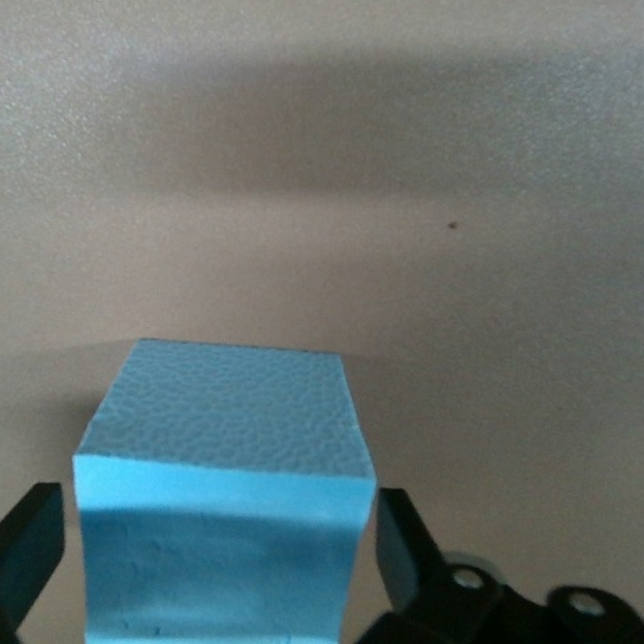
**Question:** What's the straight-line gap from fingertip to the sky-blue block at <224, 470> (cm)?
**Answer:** 7.3 centimetres.

